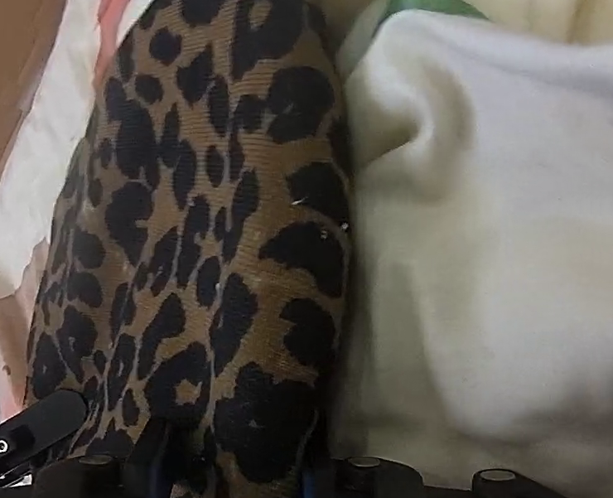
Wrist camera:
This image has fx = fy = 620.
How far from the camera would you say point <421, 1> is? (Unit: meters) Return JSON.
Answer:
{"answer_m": 0.123}
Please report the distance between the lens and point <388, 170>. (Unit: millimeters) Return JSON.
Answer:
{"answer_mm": 128}
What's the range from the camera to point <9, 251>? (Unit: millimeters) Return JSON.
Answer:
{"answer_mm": 447}
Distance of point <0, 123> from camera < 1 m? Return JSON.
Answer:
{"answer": true}
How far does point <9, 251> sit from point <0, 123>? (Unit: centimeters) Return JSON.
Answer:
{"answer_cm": 20.1}
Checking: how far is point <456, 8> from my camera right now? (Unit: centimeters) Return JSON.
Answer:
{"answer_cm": 12.0}
